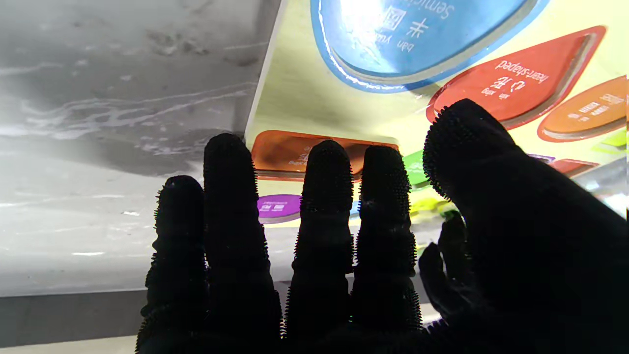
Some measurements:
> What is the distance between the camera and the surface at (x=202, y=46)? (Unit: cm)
Somewhere near 6.7cm.
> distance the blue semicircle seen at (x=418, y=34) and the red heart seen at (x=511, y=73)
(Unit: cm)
The distance is about 4.3cm.
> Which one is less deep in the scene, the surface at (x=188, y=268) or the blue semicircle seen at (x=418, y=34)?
The blue semicircle seen at (x=418, y=34), I think.
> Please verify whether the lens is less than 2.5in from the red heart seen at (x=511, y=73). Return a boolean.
False
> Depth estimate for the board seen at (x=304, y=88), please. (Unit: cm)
I'd say 8.3cm.
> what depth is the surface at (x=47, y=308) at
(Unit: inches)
13.0in from the camera.
